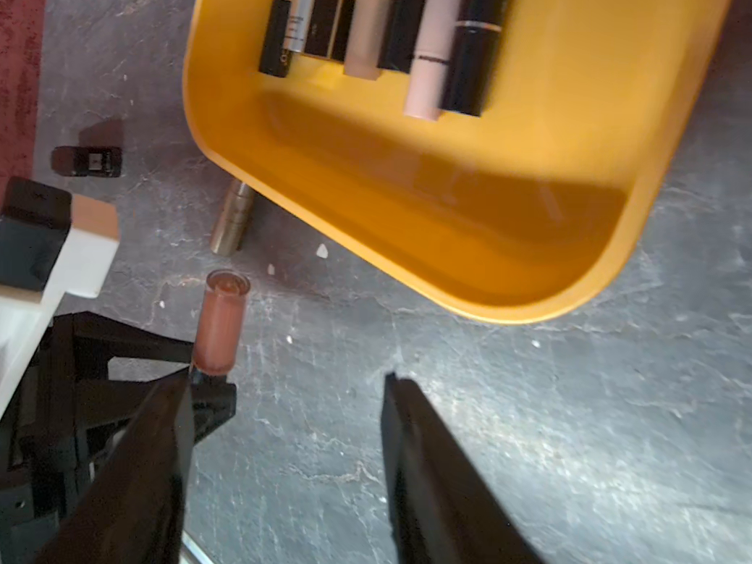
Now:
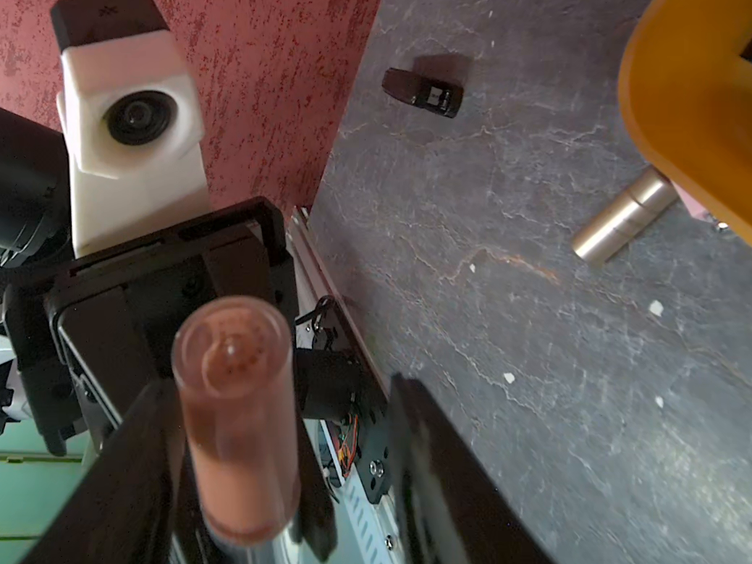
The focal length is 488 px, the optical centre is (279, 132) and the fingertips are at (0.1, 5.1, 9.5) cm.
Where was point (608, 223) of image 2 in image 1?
[225, 219]
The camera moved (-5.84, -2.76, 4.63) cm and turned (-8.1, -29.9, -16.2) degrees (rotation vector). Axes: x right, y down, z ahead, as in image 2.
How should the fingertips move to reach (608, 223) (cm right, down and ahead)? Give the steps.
In image 1: (225, 219)
Lens distortion: small
Corrected for the turn = (225, 219) rotated by (8.1, 29.9, 16.2) degrees = (473, 171)
Shift in x = 473 − 608 = -135 px
Pixels from centre = 473 − 279 = 194 px
Depth = (focal length × move right − pixels from centre × move ahead) / shift = (488 × (-5.84) − 194 × 4.63) / (-135) = (-2849.92 − 898.22) / (-135) = -3748.14 / (-135) = 27.8 cm
Right of the camera ≈ 18.8 cm
Down from the camera ≈ 4.9 cm
Offset = (right, down, depth) − fingertips = (18.8, 4.9, 27.8) − (0.1, 5.1, 9.5) = (18.7, -0.2, 18.3) cm
Would closing now pinch that exact spot? no
